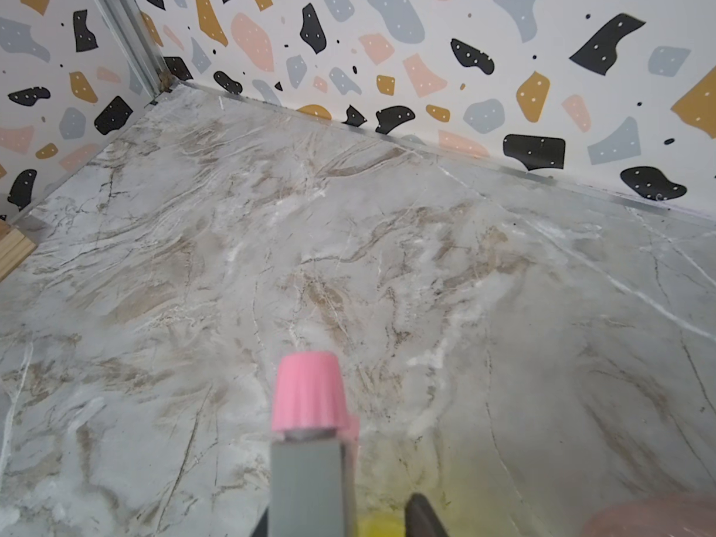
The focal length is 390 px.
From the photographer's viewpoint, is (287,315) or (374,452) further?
(287,315)

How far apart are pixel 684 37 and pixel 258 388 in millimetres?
368

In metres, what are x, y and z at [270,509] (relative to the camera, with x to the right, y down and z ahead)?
(-0.016, 0.040, 0.067)

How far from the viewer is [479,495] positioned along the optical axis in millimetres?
227

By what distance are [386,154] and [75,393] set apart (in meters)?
0.340

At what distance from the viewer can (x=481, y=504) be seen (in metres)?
0.225

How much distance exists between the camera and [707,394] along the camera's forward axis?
0.809 ft

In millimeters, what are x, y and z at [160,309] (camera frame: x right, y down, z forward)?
(-170, 33, 333)

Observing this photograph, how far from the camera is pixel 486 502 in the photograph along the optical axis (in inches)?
8.85

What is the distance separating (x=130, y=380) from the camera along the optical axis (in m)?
0.297

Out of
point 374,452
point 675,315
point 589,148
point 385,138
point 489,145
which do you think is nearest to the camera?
point 374,452

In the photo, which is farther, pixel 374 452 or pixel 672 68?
pixel 672 68

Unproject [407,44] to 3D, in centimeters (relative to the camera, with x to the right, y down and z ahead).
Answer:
(4.5, -19.2, 37.9)

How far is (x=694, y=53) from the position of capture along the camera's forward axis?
281 mm

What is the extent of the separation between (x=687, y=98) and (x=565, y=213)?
105 mm

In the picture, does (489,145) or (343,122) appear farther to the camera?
(343,122)

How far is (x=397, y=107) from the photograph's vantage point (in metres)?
0.432

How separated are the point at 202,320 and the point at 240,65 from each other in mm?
335

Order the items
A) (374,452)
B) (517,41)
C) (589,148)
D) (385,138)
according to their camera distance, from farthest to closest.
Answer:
(385,138)
(589,148)
(517,41)
(374,452)

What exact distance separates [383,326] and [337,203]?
13.5cm

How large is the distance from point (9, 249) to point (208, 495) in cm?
31.6

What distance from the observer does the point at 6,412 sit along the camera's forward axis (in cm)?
29.4

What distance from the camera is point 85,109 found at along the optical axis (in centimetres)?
53.3
